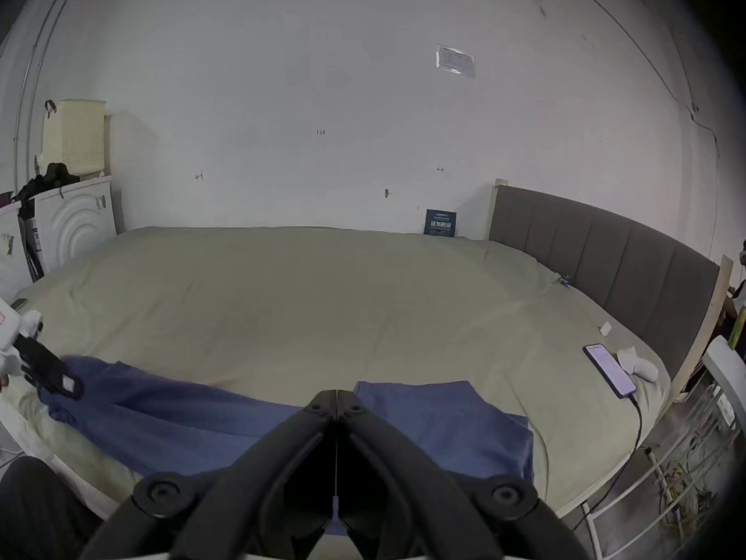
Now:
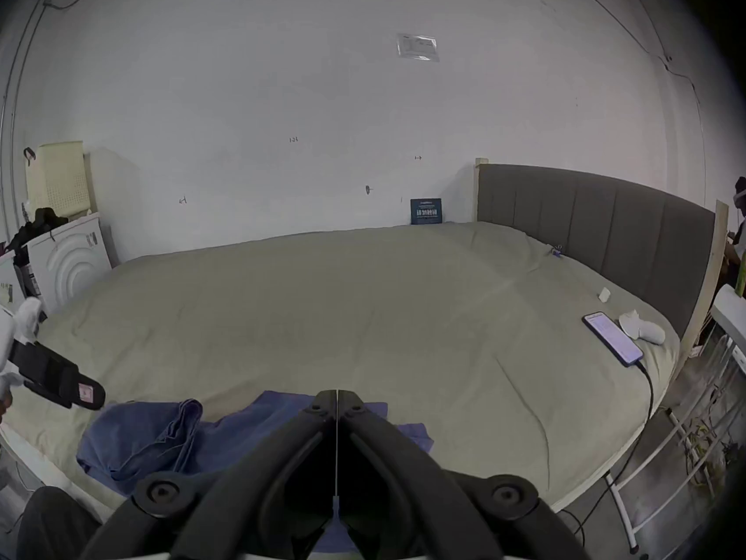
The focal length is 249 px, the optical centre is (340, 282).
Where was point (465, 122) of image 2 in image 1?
[490, 142]
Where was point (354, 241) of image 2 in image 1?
[368, 242]
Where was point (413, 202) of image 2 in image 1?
[428, 212]
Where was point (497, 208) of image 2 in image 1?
[510, 230]
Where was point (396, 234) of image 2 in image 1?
[411, 241]
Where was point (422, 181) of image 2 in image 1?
[440, 193]
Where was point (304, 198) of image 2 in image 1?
[321, 192]
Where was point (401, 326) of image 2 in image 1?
[414, 333]
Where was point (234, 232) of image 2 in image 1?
[247, 216]
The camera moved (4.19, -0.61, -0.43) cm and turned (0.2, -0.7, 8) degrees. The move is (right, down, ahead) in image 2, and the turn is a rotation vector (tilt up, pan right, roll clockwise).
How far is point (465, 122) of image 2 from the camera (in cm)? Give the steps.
Same point in image 1: (490, 142)
Lens distortion: too large to triangulate
Depth by eye ≈ 104.5 cm
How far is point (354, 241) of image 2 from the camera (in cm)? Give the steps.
Same point in image 1: (368, 242)
Lens distortion: small
Without the rotation = (368, 242) rotated by (-0.2, 0.7, -8) degrees = (365, 239)
Parallax in x = 365 − 354 = 11 px
Pixels from centre = 365 − 340 = 25 px
Depth = (focal length × move right − pixels from centre × move ahead) ÷ parallax = (249 × 4.19 − 25 × (-0.43)) ÷ 11 = (1043.31 − (-10.75)) ÷ 11 = 1054.06 ÷ 11 = 95.8 cm
